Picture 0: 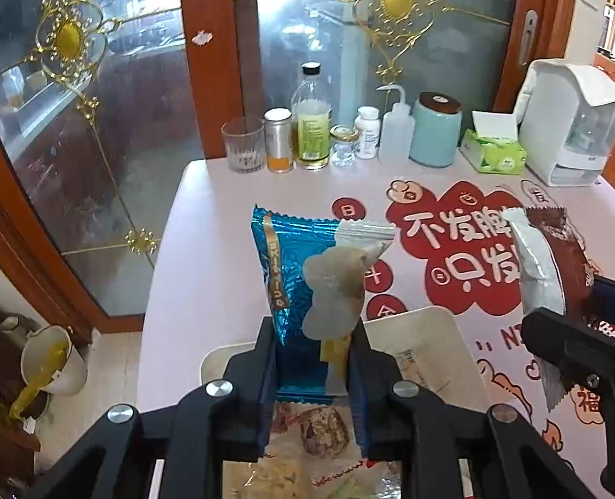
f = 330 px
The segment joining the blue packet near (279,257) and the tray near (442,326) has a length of 26.2 centimeters.
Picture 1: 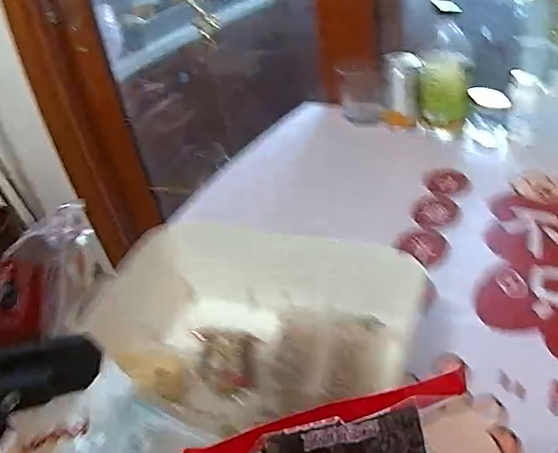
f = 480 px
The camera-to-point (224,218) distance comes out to 57.5 centimeters.
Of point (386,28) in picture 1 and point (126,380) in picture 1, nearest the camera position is point (126,380) in picture 1.
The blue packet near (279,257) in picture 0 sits 10.5 centimeters from the camera.
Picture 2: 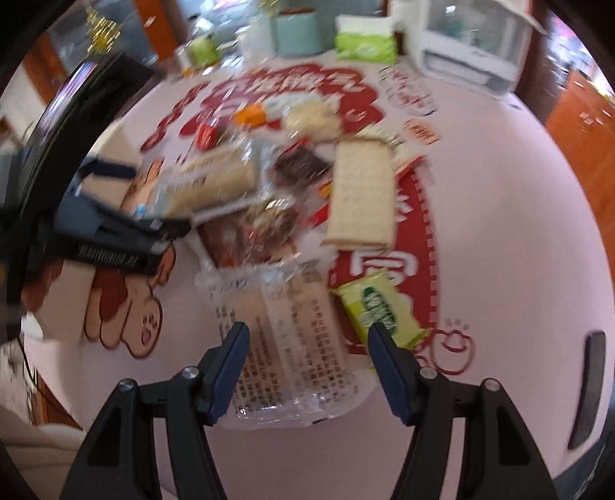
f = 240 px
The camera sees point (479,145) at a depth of 23.8 centimeters.
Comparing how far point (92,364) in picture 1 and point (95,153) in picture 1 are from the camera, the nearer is point (92,364) in picture 1.
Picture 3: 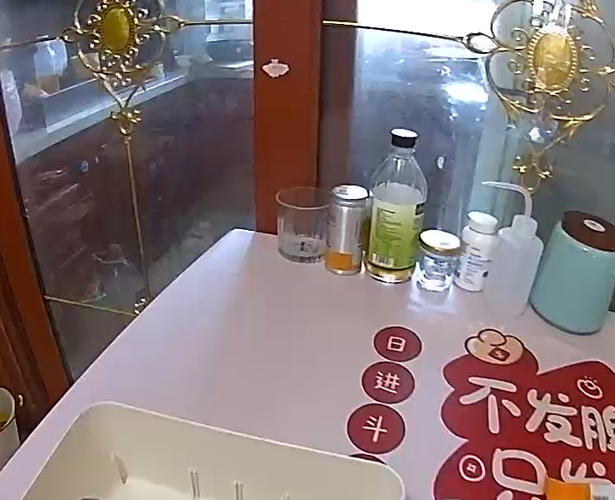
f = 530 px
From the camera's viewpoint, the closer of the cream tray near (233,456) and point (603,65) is the cream tray near (233,456).
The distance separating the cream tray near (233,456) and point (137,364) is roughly 22.2 centimeters.
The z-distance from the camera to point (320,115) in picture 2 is 22.3 centimeters.
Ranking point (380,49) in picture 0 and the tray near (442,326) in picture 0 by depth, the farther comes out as point (380,49) in picture 0.
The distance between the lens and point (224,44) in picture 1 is 88.4 centimeters.
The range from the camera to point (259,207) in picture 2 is 17.9 centimeters.
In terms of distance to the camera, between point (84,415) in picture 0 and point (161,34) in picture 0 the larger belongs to point (84,415) in picture 0.
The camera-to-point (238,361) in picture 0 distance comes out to 9.1 centimeters.
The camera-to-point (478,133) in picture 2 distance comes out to 24.9 centimeters.
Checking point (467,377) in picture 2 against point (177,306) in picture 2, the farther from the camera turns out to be point (177,306) in picture 2.
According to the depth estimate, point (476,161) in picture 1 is 59.3 centimeters from the camera.
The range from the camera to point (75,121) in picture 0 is 54.8 centimeters.
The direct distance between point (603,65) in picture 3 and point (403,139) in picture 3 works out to 29.4 centimeters.
